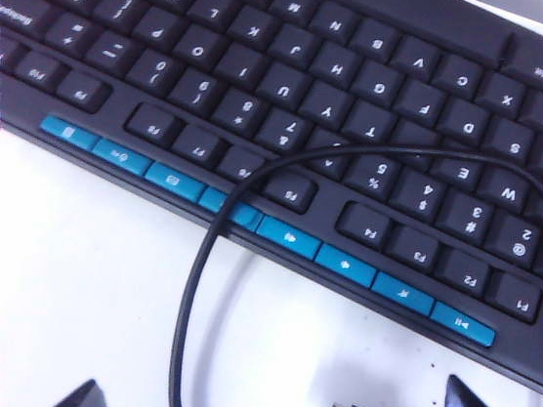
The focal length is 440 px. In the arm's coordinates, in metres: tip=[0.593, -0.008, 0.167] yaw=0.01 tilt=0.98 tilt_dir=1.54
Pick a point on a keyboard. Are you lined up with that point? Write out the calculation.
Keyboard: pixel (292, 87)
Going straight down, the gripper lands at: (280, 396)
Error right in the image ≈ -0.002 m
Error up in the image ≈ 0.113 m
Image right, in the arm's axes = (cos(yaw), sin(yaw)) = (cos(0.01), sin(0.01)) = (1.000, 0.010)
Image up, in the arm's axes = (-sin(yaw), cos(yaw)) = (-0.010, 1.000)
Move = error right × image right + error up × image up = -0.002 × (1.000, 0.010) + 0.113 × (-0.010, 1.000) = (-0.003, 0.113) m
Goal = tip + move = (0.593, -0.008) + (-0.003, 0.113) = (0.590, 0.105) m
Distance to move = √((-0.003)² + 0.113²) = 0.113 m
Lined up (within 0.02 m)? 0.113 ≥ 0.02, so no
